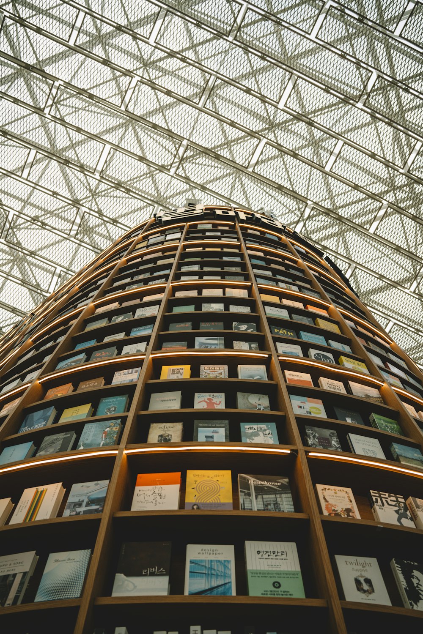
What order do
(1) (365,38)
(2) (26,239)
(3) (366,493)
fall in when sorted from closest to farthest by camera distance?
(3) (366,493) → (1) (365,38) → (2) (26,239)

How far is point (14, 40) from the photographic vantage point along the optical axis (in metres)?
11.8

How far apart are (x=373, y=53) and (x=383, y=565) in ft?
38.0

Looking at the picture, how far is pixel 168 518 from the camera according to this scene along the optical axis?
104 inches

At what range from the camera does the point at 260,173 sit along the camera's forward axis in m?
13.1

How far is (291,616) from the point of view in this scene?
2.32m

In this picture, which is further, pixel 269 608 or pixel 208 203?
pixel 208 203

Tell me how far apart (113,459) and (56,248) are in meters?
13.6

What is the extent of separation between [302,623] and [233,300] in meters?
3.39

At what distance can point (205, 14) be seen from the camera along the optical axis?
11.0 meters

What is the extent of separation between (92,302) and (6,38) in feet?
31.8

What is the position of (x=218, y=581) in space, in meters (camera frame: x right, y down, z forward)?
(0.04, 1.40, 2.51)

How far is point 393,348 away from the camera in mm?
6348

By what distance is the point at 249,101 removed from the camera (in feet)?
39.8

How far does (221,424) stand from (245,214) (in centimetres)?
682

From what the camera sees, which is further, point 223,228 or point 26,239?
point 26,239

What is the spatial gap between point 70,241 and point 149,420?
41.9 feet

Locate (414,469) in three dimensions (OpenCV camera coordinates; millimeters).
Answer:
(1349, 1017, 3146)

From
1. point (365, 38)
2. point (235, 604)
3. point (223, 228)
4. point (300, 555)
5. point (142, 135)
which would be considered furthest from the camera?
point (142, 135)

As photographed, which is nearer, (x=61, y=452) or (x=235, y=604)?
(x=235, y=604)

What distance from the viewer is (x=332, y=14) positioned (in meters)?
10.8

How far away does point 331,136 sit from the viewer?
1214cm

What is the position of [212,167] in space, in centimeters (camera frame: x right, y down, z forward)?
(4, -419, 1327)
